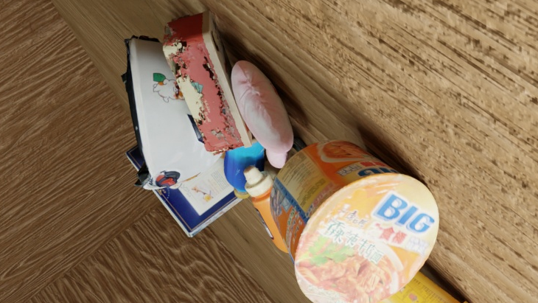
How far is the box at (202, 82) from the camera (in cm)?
86.7
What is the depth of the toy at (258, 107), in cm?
85.1
